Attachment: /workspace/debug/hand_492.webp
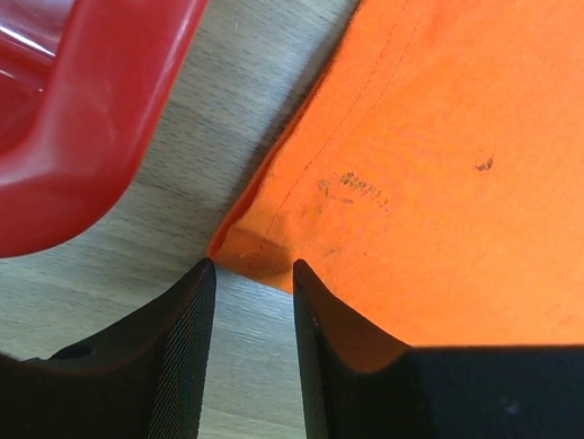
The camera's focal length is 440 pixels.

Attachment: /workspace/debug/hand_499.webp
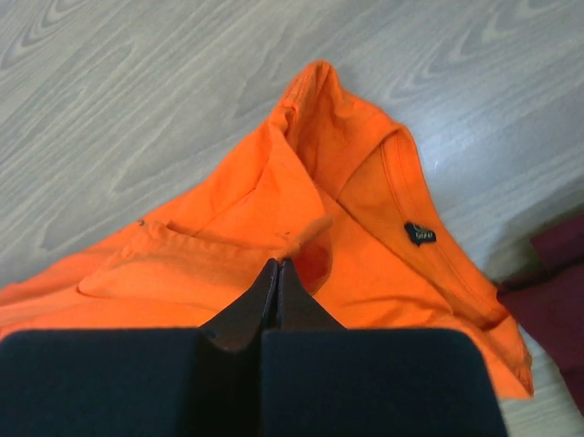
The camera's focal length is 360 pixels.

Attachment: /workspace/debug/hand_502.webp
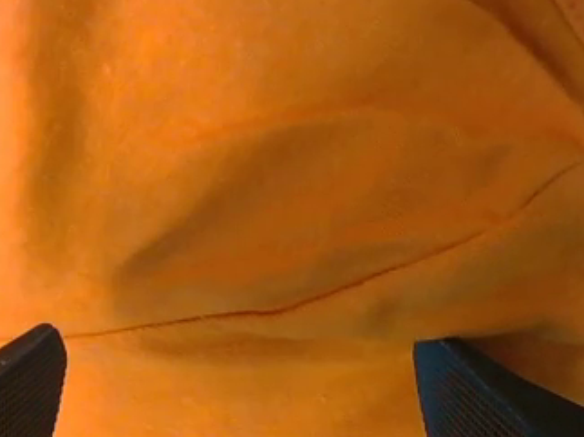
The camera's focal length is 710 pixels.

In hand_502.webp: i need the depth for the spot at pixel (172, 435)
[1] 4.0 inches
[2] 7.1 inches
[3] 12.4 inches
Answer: 2
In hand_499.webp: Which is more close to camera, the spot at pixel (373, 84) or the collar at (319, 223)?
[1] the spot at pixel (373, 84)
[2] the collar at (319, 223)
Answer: 2
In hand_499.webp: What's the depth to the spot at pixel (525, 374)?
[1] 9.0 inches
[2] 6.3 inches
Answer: 1
